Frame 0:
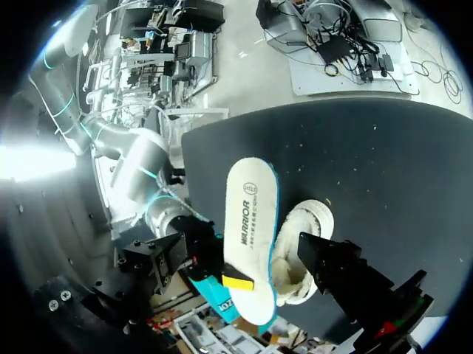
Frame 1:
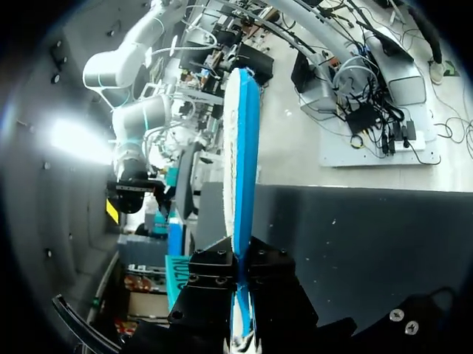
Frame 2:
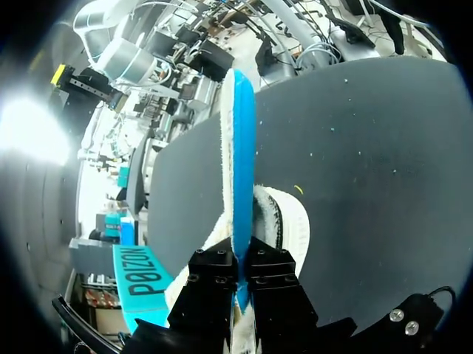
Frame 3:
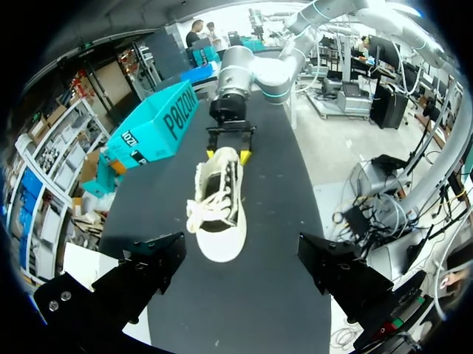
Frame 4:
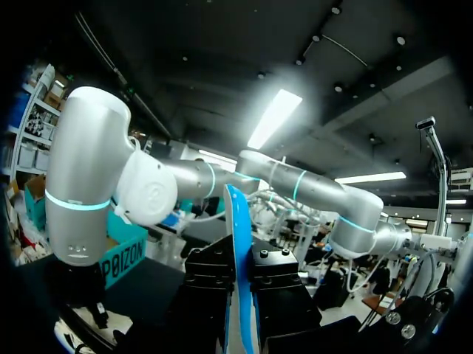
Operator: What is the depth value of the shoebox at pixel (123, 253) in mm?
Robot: 422mm
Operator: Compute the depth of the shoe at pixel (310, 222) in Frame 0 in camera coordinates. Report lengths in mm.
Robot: 203mm
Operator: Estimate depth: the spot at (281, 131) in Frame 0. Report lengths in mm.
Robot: 260mm
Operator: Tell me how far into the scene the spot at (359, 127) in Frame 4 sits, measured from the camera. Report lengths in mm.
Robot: 2064mm
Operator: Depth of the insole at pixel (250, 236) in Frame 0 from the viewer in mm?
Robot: 155mm
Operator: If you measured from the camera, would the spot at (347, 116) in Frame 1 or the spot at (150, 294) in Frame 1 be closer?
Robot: the spot at (347, 116) in Frame 1
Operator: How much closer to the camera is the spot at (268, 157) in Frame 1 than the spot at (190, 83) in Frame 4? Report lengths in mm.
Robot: 959mm
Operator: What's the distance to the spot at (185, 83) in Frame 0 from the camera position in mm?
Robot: 1908mm
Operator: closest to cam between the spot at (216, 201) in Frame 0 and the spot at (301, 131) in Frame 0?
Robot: the spot at (301, 131) in Frame 0
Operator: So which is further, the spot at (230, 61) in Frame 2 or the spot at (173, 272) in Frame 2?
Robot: the spot at (230, 61) in Frame 2
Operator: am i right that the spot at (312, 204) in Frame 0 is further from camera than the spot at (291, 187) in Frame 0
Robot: no
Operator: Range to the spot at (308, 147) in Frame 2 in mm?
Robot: 146mm
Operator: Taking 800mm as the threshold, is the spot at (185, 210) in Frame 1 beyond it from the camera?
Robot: yes
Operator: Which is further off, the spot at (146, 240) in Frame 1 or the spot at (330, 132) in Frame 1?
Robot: the spot at (146, 240) in Frame 1
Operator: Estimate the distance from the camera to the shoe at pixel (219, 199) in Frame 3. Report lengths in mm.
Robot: 259mm
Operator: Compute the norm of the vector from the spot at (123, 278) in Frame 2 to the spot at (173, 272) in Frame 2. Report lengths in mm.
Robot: 141mm
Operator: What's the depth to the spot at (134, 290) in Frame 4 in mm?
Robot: 362mm
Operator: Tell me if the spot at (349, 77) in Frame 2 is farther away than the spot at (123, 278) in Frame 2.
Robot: no
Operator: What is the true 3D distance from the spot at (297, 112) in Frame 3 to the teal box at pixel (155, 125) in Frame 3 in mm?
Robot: 1770mm
